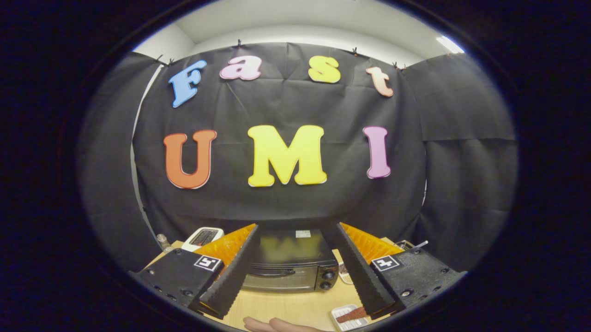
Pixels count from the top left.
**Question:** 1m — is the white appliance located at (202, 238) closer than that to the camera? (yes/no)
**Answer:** yes

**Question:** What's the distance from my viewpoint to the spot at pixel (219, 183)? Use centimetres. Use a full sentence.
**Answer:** The range from the camera to the spot at pixel (219, 183) is 58.2cm.

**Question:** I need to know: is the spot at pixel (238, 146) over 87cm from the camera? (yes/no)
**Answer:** no

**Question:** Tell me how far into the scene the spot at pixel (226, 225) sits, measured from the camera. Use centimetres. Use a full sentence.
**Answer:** The estimated depth of the spot at pixel (226, 225) from the camera is 57.3cm.

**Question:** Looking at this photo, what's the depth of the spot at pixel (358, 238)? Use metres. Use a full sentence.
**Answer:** Seen from the camera, the spot at pixel (358, 238) lies at a depth of 0.107m.

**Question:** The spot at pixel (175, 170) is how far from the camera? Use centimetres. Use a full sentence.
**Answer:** Seen from the camera, the spot at pixel (175, 170) lies at a depth of 53.0cm.

